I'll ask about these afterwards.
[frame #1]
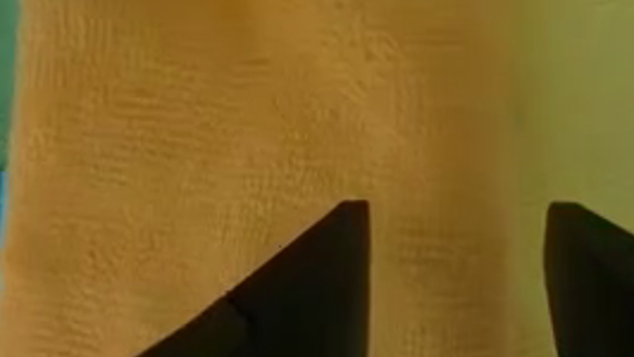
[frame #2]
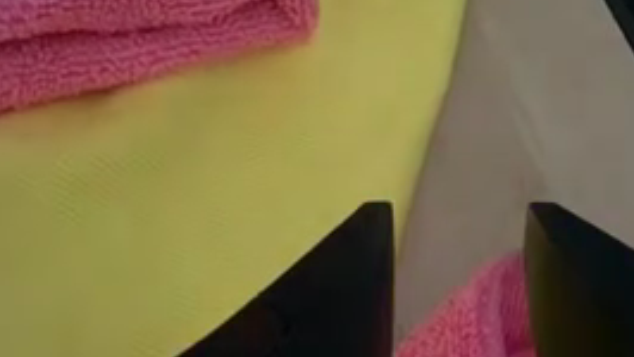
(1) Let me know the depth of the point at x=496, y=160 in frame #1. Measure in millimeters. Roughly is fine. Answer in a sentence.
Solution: It's roughly 129 millimetres from the lens.
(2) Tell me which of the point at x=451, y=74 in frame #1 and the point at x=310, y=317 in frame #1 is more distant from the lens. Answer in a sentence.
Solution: The point at x=451, y=74 in frame #1 lies farther out.
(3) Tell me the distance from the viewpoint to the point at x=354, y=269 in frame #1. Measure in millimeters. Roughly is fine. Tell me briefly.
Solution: 90 millimetres.
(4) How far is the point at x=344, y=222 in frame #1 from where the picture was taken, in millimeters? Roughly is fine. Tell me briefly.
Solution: About 97 millimetres from the camera.
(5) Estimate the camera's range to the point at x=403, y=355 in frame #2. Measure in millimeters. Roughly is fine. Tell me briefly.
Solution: About 207 millimetres from the camera.
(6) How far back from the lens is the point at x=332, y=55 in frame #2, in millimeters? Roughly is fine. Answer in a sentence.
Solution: Its depth is about 265 millimetres.
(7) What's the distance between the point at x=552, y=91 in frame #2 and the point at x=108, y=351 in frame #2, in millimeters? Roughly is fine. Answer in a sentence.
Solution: They're about 167 millimetres apart.
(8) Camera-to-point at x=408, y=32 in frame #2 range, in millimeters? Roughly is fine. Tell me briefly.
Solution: Approximately 270 millimetres.
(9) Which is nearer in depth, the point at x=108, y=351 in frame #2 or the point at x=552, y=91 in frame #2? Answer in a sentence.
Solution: The point at x=108, y=351 in frame #2 is closest.
